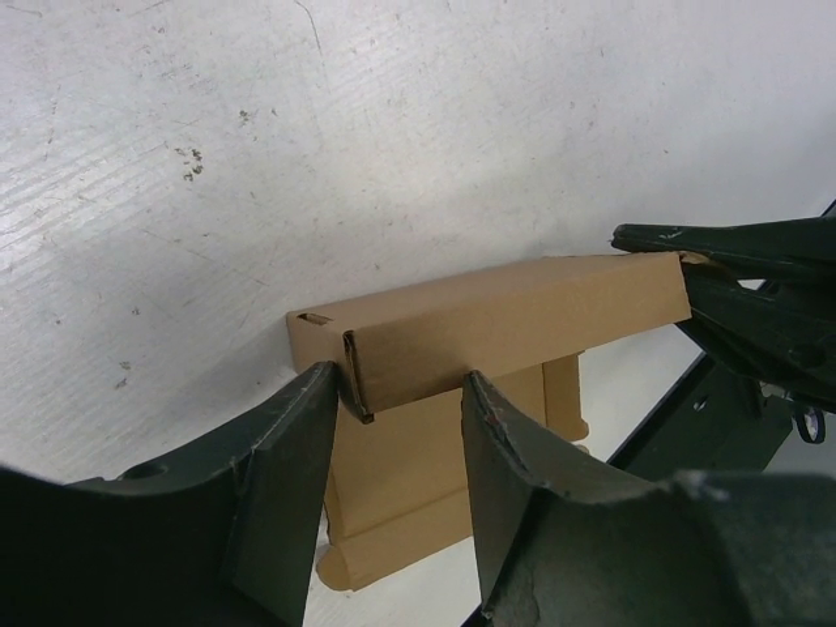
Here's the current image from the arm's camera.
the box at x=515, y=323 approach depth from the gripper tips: 16 millimeters
